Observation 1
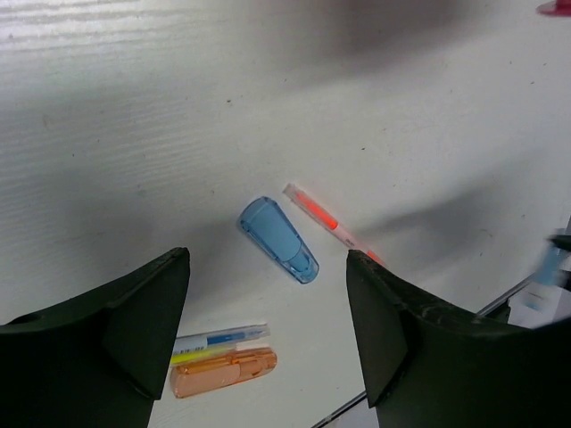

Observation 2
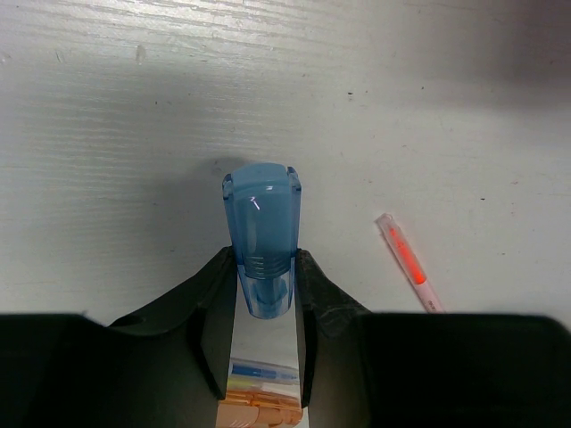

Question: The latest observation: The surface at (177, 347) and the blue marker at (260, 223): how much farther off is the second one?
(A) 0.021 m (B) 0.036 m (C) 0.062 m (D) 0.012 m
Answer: C

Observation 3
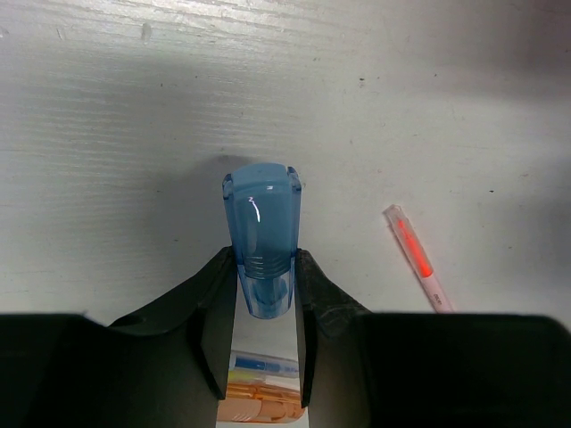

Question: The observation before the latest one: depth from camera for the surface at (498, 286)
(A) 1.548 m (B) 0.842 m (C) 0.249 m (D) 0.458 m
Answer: C

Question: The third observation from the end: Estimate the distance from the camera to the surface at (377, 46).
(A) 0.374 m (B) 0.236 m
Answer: B

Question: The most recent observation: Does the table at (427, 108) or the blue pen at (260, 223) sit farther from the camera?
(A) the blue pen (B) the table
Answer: B

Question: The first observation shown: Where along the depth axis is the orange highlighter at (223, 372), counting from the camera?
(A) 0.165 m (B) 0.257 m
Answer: B

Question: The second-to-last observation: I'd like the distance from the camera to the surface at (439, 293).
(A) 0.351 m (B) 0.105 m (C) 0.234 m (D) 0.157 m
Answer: C

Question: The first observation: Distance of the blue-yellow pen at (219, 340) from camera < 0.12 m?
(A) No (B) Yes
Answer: A

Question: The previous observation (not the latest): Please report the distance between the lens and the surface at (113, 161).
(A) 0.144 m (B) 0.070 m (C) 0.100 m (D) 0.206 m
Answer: A

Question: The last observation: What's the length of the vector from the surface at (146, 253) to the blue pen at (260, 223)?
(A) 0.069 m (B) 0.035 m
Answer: A

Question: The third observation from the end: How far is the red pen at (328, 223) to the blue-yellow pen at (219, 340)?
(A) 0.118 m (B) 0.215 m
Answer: A

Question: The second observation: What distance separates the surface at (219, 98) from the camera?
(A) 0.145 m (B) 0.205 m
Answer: A

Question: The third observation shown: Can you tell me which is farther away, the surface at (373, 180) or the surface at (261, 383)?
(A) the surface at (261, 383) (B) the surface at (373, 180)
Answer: A

